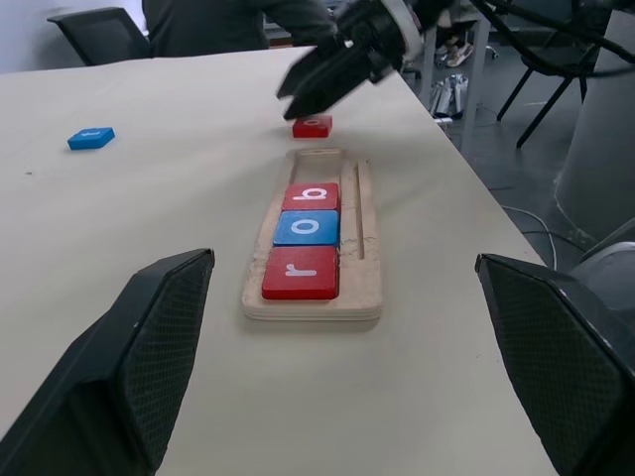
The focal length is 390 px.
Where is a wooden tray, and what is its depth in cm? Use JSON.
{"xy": [358, 302], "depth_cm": 16.0}
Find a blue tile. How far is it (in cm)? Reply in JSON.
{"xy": [301, 228], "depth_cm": 19.9}
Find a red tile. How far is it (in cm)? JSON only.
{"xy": [301, 272], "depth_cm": 17.1}
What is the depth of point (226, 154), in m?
0.314
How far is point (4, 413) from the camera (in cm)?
13.1
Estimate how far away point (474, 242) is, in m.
0.198
